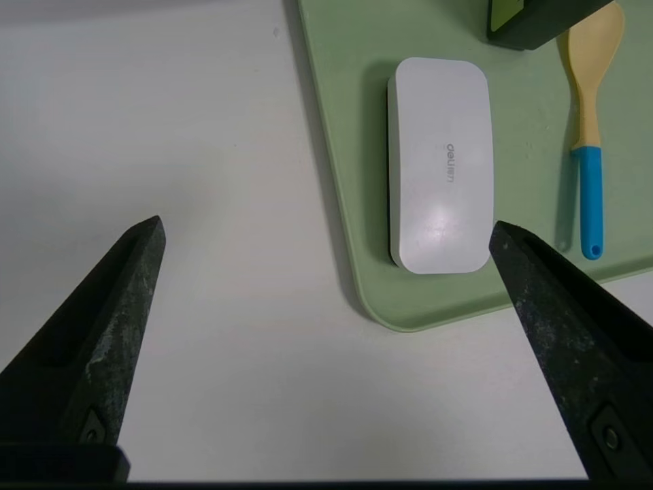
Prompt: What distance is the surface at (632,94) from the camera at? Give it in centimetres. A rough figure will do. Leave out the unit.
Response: 33

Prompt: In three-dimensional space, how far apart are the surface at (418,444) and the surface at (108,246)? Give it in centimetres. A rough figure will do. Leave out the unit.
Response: 23

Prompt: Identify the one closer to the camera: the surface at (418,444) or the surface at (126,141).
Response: surface at (126,141)

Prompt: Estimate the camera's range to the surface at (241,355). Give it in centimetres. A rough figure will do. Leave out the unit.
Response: 26

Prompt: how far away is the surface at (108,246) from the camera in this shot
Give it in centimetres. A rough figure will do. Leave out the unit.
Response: 25

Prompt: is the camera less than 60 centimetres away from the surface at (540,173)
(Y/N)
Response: Y.

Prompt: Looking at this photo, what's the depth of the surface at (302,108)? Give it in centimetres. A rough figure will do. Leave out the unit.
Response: 28

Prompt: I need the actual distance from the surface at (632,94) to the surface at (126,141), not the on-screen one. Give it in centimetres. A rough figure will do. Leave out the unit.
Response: 35

